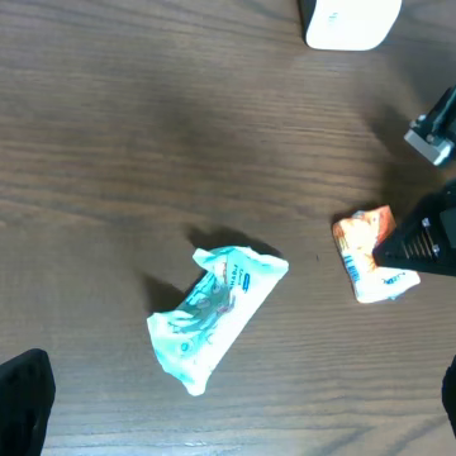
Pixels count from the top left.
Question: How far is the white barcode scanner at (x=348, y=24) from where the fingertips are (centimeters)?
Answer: 40.1 cm from the fingertips.

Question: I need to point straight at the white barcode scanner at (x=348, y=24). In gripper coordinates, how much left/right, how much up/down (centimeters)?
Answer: Move 10.0 cm to the right and 7.5 cm up.

